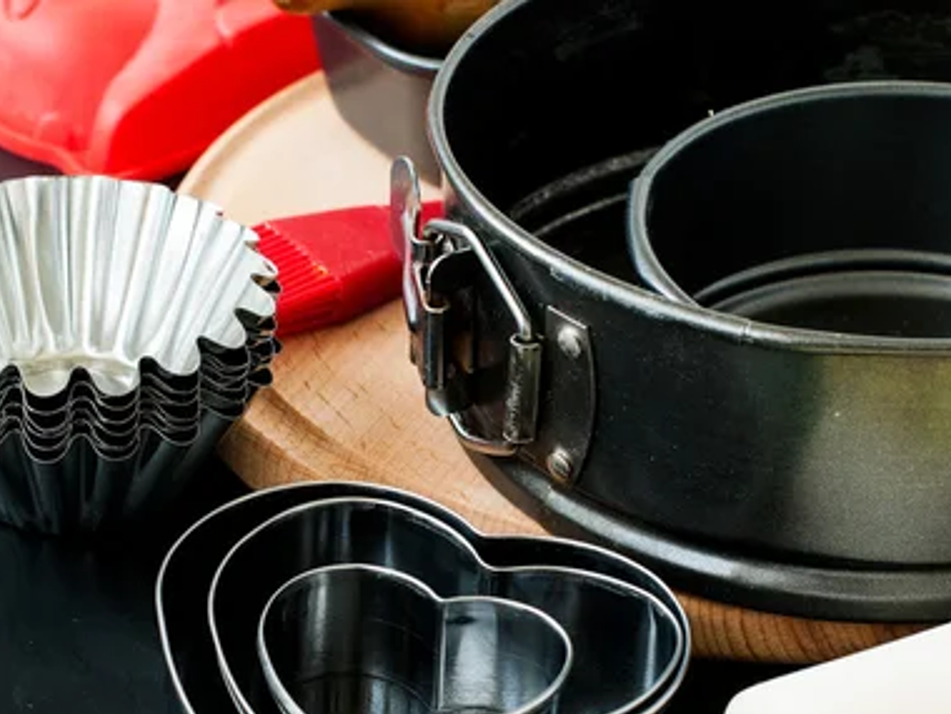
Input: I'd like to know the distance between the round wooden cutting board at 376,374 and the cookie cutter set at 386,672. (Unit: cm)
Output: around 7.6 cm
